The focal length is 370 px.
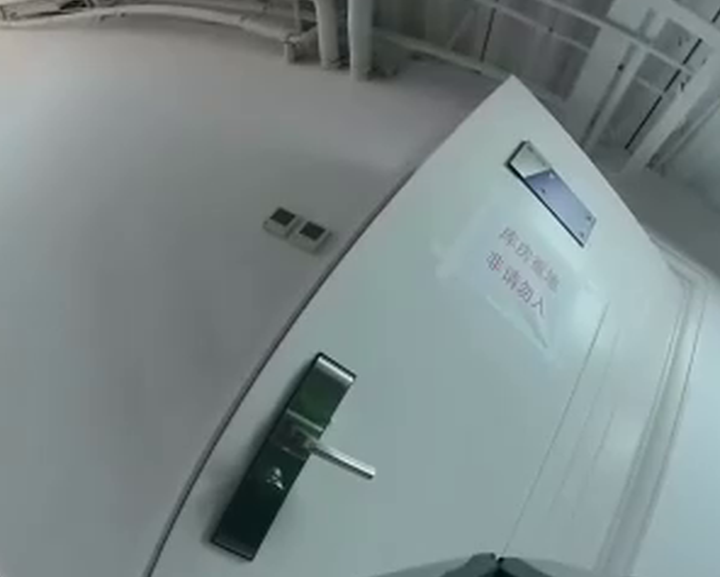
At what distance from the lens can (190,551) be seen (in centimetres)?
47.4

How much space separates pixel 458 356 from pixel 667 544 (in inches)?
30.52

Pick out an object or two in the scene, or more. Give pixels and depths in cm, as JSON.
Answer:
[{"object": "paper sign", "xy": [531, 273], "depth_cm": 74.0}]

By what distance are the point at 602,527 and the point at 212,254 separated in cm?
131.0

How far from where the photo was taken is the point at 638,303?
0.818 metres

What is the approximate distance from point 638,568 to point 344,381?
85.8 centimetres

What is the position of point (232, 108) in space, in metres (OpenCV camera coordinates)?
(-0.516, -0.698, 1.484)

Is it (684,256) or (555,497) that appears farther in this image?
(684,256)

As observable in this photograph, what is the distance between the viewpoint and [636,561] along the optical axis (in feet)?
1.813

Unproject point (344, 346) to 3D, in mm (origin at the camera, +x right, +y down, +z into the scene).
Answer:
(-27, 93, 610)

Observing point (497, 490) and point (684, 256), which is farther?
point (684, 256)

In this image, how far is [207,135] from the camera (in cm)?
142.6

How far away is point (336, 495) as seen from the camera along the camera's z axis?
539 millimetres

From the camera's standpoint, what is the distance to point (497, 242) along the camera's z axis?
0.738 meters

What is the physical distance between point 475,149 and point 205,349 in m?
0.832

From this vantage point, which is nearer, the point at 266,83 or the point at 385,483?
the point at 385,483

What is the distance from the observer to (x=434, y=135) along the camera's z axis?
4.297ft

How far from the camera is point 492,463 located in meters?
0.608
